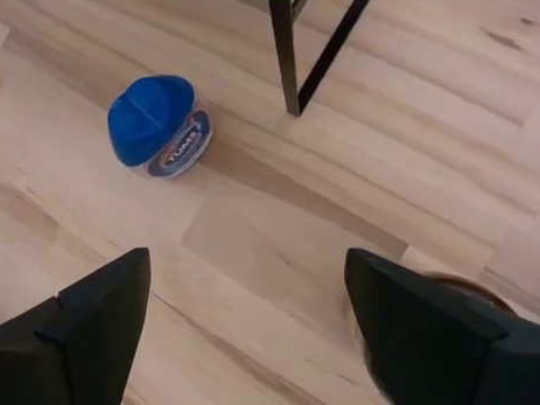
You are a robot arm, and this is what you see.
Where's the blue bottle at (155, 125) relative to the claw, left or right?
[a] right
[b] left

b

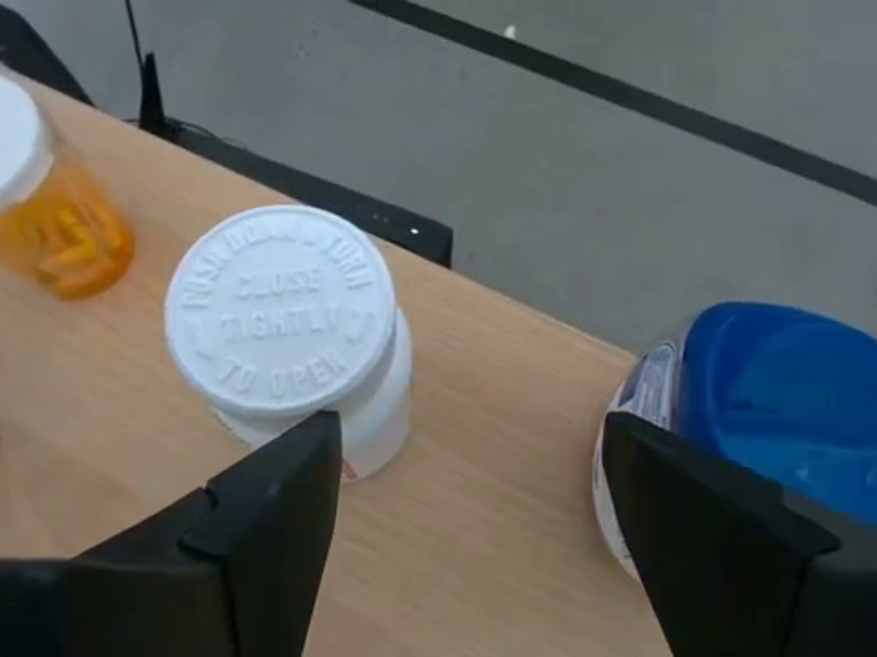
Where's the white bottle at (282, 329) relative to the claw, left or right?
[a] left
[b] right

a

